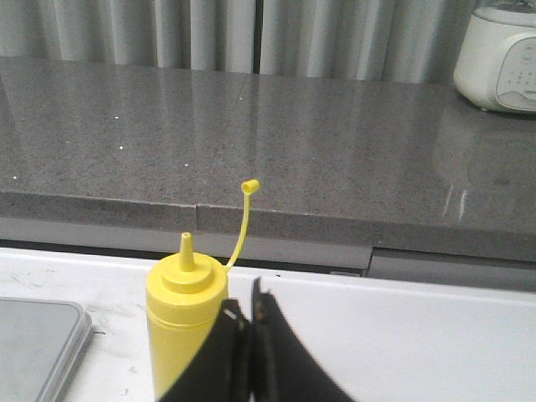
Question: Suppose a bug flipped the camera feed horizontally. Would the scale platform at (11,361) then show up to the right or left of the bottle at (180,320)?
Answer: Right.

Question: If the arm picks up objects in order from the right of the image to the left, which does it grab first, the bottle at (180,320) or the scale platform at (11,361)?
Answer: The bottle.

